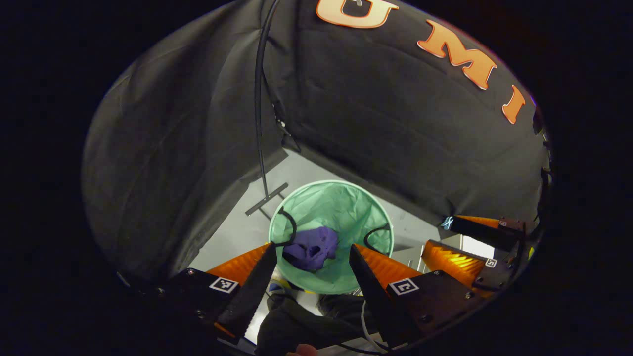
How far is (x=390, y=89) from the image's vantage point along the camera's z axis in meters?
0.473

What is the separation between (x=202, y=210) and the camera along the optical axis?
74.1 centimetres

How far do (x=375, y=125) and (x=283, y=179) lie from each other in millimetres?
617

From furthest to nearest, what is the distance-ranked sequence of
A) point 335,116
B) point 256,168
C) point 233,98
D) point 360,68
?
point 256,168, point 335,116, point 233,98, point 360,68

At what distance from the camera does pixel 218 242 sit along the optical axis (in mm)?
710

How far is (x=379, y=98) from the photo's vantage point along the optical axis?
52.9 centimetres

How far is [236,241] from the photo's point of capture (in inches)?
28.57

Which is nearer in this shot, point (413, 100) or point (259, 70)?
point (259, 70)

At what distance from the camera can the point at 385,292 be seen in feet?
0.233

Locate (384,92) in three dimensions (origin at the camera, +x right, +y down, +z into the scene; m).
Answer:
(0.271, -0.397, 0.498)

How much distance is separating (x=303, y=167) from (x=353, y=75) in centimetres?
66.8

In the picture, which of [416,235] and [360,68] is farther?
[416,235]

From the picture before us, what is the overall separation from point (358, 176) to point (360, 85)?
0.617 metres

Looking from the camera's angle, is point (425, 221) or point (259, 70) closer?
point (259, 70)

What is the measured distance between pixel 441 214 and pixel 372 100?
951 millimetres

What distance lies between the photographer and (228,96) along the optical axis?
51.8cm

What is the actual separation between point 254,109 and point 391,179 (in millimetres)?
888

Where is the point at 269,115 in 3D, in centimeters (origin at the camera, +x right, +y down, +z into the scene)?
(-24.9, -39.3, 76.1)

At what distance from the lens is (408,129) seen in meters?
0.583

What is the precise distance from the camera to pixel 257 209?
0.833 m

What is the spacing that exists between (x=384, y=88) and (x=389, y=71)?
0.089m

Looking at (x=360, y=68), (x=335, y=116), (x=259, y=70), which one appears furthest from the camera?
(x=335, y=116)

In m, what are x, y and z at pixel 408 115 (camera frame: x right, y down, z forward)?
(0.388, -0.307, 0.532)
